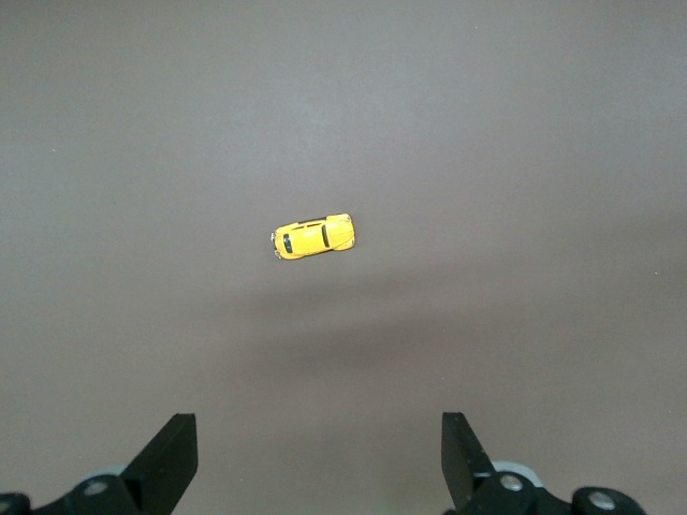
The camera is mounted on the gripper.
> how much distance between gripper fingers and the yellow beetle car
0.390 metres
